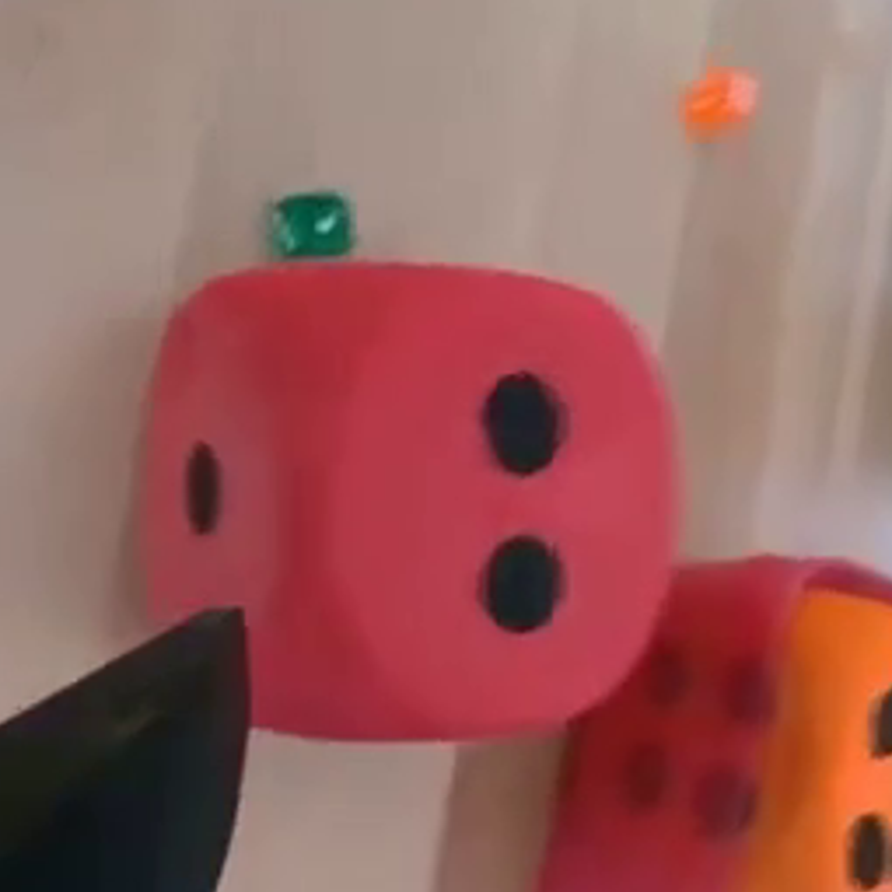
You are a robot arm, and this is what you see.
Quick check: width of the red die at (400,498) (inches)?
3.0 inches.
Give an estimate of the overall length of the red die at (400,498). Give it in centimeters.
10.8 centimeters.
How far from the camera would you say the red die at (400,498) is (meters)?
0.178 meters.
